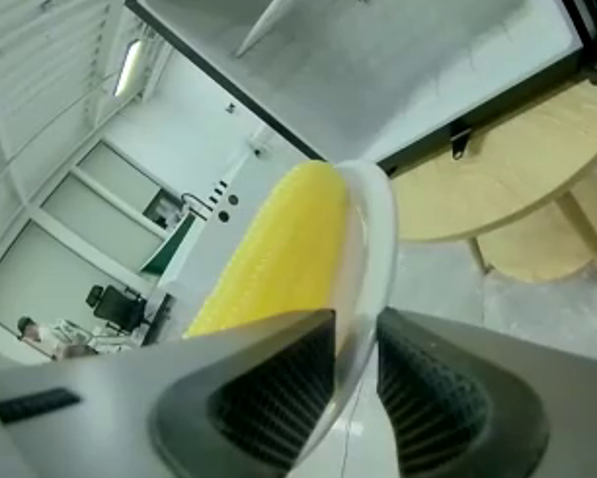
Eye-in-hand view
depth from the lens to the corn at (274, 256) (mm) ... 132
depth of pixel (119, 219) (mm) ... 5006
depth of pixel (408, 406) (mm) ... 94
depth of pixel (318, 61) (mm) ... 495
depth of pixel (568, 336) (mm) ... 618
